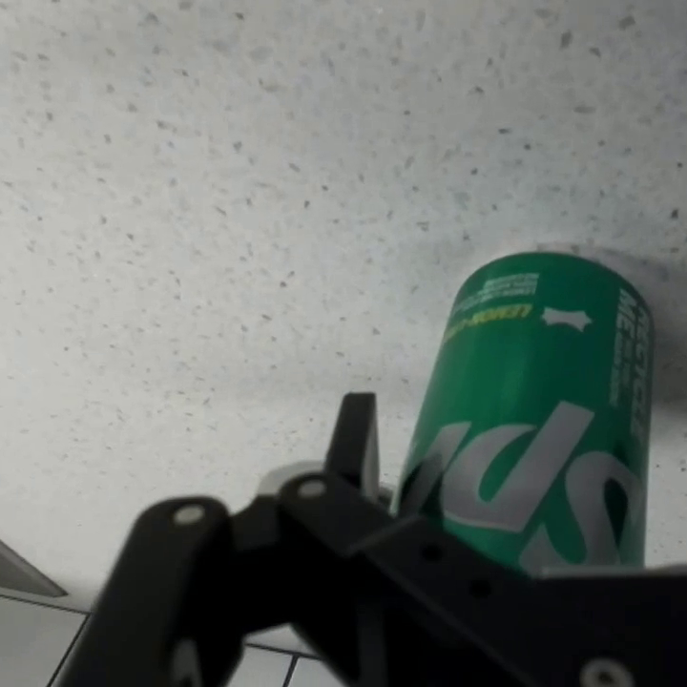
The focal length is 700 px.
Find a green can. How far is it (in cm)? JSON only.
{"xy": [526, 464], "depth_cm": 14.1}
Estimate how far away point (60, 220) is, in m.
0.226
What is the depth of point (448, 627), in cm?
7.9
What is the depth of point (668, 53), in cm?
14.3
